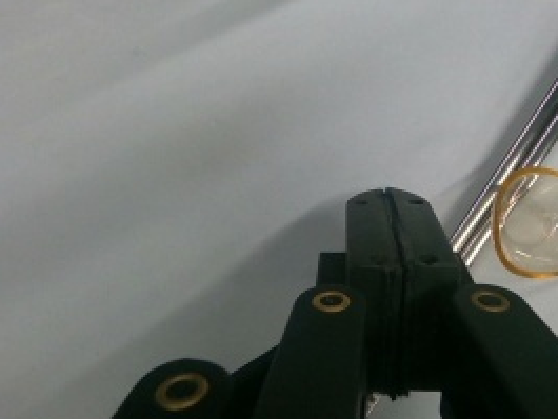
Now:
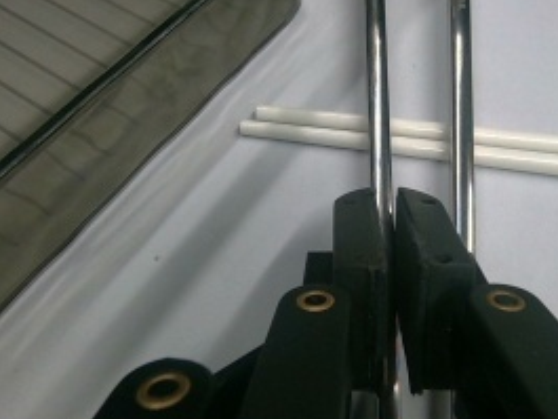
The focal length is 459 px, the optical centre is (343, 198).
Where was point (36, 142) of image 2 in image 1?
out of view
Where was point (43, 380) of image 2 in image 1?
out of view
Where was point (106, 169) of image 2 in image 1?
out of view
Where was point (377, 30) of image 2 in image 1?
out of view
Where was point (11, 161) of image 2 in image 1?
out of view
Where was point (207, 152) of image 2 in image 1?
out of view
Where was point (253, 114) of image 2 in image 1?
out of view
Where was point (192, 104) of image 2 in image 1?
out of view
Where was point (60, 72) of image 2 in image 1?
out of view
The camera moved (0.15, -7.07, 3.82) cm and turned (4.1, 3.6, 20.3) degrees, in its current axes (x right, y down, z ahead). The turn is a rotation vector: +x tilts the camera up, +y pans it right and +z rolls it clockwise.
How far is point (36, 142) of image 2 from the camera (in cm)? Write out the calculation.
Same point in image 1: out of view, so can't triangulate
Depth by eye ≈ 8.5 cm
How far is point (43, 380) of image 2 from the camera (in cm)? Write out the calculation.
Same point in image 1: out of view, so can't triangulate
Depth by eye ≈ 9.7 cm
